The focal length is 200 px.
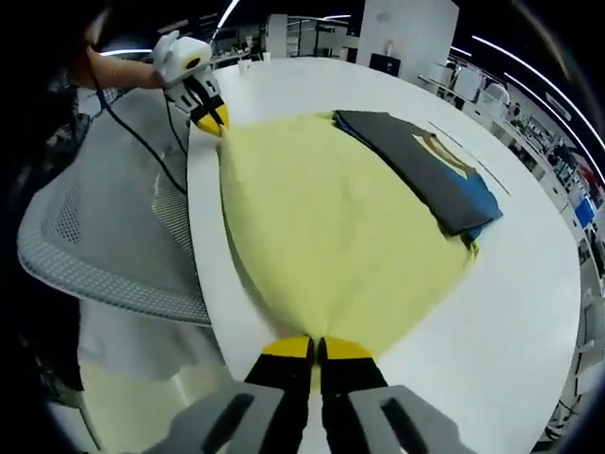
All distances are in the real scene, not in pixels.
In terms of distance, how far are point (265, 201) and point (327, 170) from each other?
0.281ft

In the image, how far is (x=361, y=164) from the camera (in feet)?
0.796

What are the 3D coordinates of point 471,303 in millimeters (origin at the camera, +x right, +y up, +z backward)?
(165, -61, -154)

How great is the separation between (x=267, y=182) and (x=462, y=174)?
0.330 metres

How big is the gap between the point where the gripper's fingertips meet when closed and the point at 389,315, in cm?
5.1

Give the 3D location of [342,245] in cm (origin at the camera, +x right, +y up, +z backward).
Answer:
(2.6, -0.1, -17.0)

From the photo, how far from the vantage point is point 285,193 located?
198 millimetres

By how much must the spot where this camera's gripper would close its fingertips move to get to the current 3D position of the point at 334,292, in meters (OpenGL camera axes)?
(0.005, 0.019, -0.019)

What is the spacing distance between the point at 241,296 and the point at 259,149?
0.620 ft

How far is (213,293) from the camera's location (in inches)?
5.98

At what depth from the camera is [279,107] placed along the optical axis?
1.170 feet

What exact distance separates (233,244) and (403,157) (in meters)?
0.267

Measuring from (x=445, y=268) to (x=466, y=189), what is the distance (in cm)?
17.4

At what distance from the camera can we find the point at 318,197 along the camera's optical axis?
19.9 cm

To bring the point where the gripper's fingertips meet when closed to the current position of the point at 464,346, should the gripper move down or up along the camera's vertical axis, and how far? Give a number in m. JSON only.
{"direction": "down", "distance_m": 0.041}

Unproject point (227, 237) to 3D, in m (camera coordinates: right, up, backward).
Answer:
(-0.082, 0.007, -0.180)

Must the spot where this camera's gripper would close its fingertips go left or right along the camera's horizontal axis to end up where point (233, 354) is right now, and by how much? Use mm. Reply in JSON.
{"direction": "left", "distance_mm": 72}

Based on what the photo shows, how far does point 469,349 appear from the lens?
128 mm

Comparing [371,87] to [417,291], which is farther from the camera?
[371,87]

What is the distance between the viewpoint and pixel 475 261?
0.180 metres

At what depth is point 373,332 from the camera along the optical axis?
13.4cm

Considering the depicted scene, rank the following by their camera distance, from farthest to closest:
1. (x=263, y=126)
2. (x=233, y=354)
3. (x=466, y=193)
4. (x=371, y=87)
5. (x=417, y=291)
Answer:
(x=371, y=87) → (x=263, y=126) → (x=466, y=193) → (x=417, y=291) → (x=233, y=354)

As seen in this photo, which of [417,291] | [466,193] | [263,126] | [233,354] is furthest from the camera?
[263,126]

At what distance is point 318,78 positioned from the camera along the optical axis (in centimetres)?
55.6

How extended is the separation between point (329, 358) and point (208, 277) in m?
0.127

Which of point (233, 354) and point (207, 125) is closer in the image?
point (233, 354)

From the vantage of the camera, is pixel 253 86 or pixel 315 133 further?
pixel 253 86
